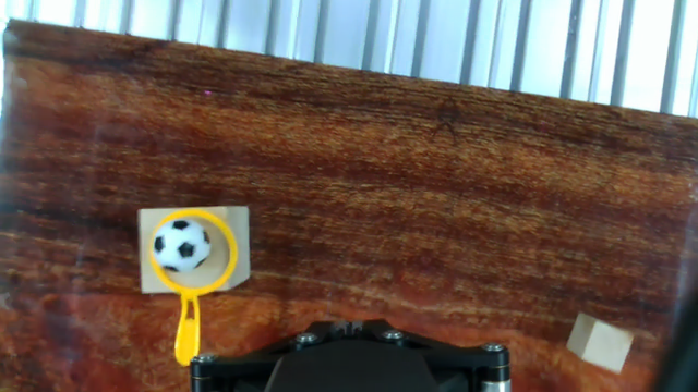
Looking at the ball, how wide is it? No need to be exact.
34 millimetres wide.
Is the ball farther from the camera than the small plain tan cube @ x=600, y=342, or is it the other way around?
The small plain tan cube, it's more distant.
